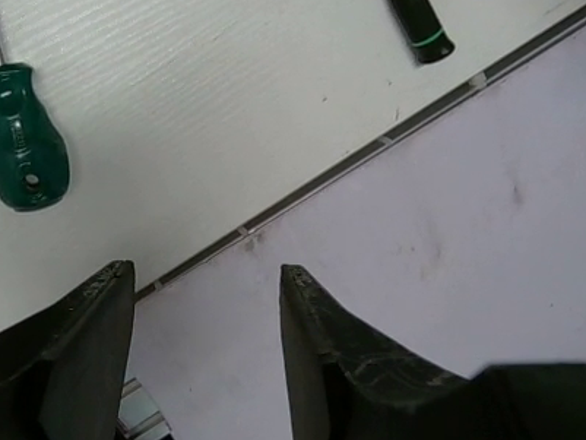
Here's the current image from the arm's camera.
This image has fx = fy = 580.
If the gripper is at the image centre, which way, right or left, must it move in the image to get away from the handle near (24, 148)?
right
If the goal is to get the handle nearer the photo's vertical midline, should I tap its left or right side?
left
